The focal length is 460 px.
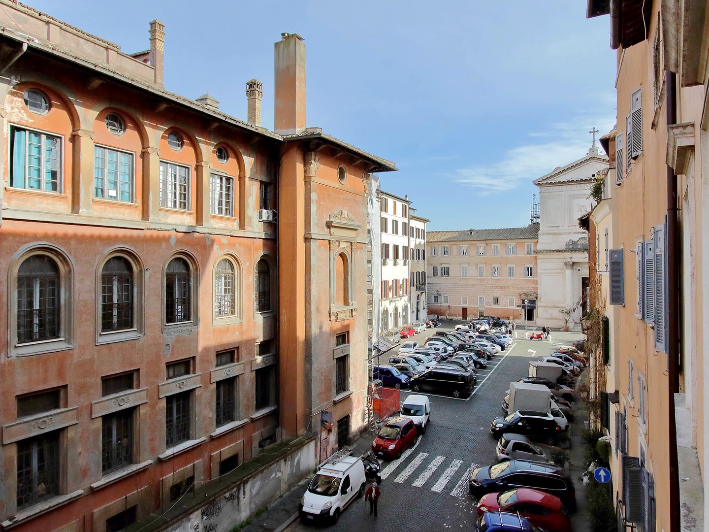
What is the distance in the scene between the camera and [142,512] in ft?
42.1

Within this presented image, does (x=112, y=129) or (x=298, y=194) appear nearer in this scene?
(x=112, y=129)

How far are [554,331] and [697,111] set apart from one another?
5066cm

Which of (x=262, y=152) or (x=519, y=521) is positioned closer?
(x=519, y=521)

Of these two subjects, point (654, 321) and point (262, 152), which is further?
point (262, 152)

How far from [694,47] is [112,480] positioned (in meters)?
14.1

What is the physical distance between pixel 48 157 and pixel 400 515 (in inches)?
553

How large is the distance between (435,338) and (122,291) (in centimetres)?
3228

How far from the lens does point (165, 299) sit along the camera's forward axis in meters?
13.9

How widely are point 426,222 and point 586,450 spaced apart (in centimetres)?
4162

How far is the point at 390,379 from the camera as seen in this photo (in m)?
28.6

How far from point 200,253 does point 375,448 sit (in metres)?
10.5

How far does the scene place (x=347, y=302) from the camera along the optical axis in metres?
20.3

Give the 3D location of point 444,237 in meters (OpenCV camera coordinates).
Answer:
(12.43, -3.97, 63.69)

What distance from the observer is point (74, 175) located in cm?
1162

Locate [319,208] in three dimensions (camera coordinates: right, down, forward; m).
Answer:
(-1.39, -2.28, 18.49)

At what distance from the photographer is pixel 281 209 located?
17.8m

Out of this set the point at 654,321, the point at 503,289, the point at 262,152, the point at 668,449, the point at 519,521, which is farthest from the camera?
the point at 503,289

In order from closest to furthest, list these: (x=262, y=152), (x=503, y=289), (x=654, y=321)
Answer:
(x=654, y=321)
(x=262, y=152)
(x=503, y=289)

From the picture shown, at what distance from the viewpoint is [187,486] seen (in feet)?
46.7

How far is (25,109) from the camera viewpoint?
1075cm

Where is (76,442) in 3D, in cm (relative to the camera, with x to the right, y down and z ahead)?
(-670, 426, 1142)

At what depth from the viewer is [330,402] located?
18.6 m
